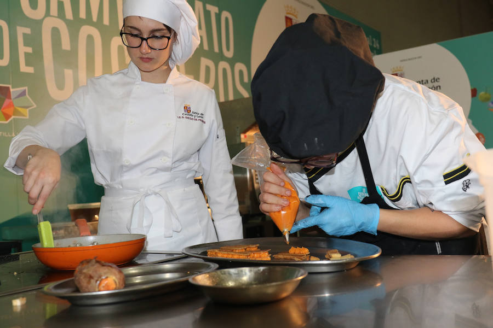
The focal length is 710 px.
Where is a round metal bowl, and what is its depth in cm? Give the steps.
Location: (250, 283)
Edges: (191, 283), (305, 275)
Span in the image = sqrt((305 - 191)**2 + (283 - 275)**2) = 114 px
True span ~ 20.9 cm
Depth = focal length * true span / span in the image = 710 * 20.9 / 114 = 130.2 cm
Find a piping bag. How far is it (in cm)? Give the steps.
Location: (262, 165)
Edges: (250, 144), (288, 244)
Span in the image = sqrt((288 - 250)**2 + (244 - 144)**2) = 107 px
True span ~ 28.6 cm
Depth = focal length * true span / span in the image = 710 * 28.6 / 107 = 189.8 cm
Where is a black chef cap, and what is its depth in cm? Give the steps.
Location: (316, 88)
Edges: (285, 156), (344, 21)
Span in the image = sqrt((344 - 285)**2 + (156 - 21)**2) = 147 px
True span ~ 31.6 cm
Depth = focal length * true span / span in the image = 710 * 31.6 / 147 = 152.6 cm
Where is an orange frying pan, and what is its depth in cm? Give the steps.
Location: (90, 250)
Edges: (36, 256), (144, 244)
Span in the image = sqrt((144 - 36)**2 + (256 - 244)**2) = 109 px
True span ~ 24.4 cm
Depth = focal length * true span / span in the image = 710 * 24.4 / 109 = 158.9 cm
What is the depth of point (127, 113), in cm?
224.9
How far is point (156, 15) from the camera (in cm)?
217.7
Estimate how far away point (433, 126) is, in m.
1.742
